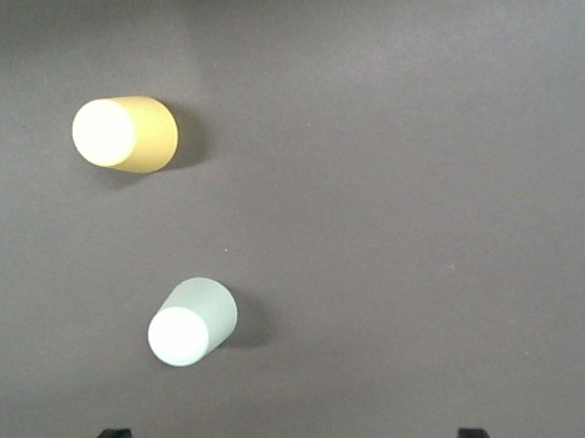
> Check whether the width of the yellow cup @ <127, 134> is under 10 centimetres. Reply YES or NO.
YES.
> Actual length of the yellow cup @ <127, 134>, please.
About 10.1 centimetres.
